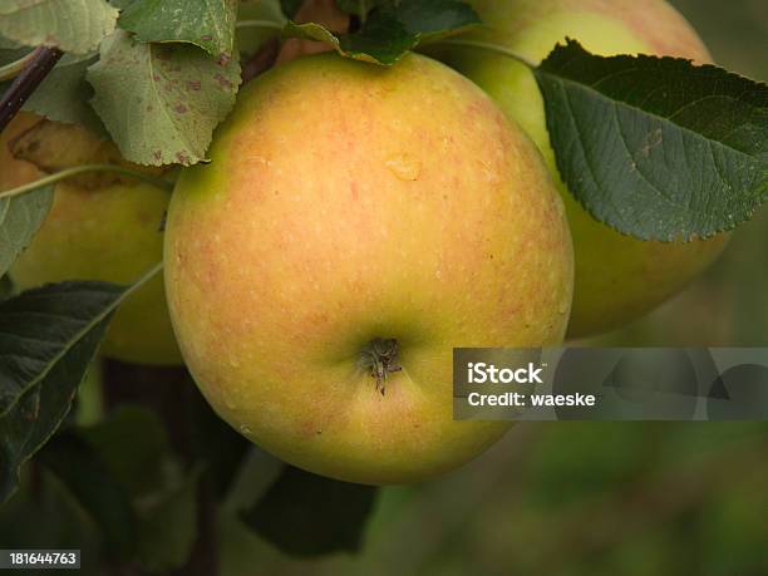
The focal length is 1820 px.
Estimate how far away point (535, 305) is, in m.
0.323
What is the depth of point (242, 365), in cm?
31.7
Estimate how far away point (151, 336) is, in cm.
38.7
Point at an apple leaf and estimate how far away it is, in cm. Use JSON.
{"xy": [161, 98], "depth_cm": 32.4}
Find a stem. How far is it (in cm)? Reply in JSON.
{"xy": [490, 49], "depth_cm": 36.8}
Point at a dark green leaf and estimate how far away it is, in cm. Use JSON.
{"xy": [311, 513], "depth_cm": 46.2}
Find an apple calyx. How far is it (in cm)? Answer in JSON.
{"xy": [380, 360], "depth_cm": 32.3}
